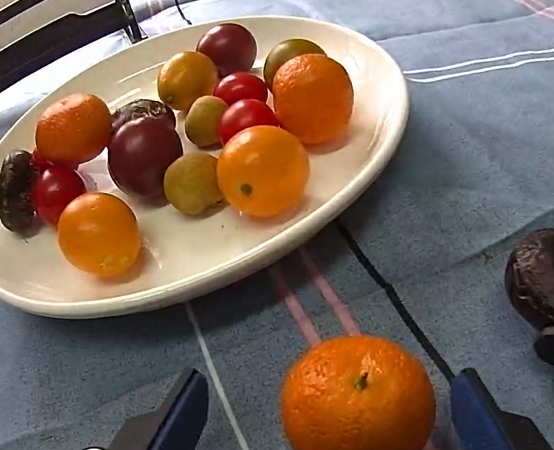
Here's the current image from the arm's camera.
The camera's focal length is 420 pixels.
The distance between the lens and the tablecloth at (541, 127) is 20.9 cm.
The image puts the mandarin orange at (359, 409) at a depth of 9.6 cm.
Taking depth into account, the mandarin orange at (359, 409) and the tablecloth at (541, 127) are 20.4 cm apart.
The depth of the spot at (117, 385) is 14.6 cm.
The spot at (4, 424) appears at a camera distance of 13.7 cm.
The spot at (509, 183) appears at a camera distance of 18.0 cm.
